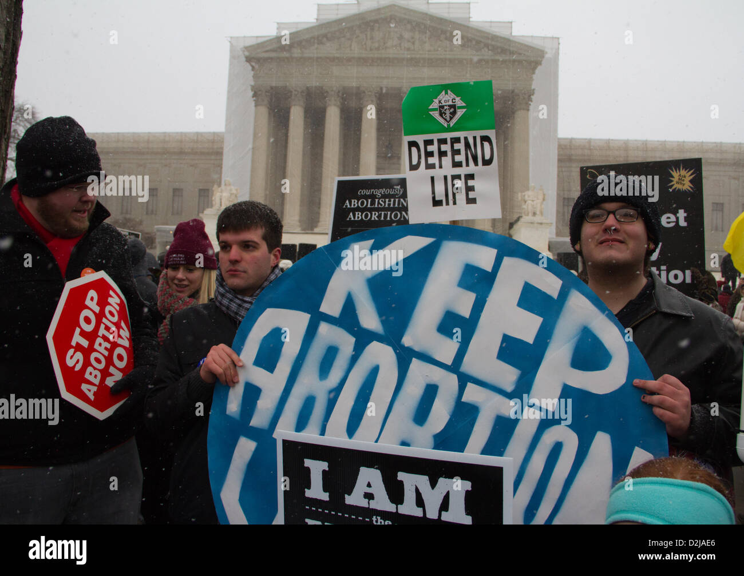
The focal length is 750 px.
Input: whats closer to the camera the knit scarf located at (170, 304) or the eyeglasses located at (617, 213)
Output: Closer: the eyeglasses
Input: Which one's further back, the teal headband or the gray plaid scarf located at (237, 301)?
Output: The gray plaid scarf.
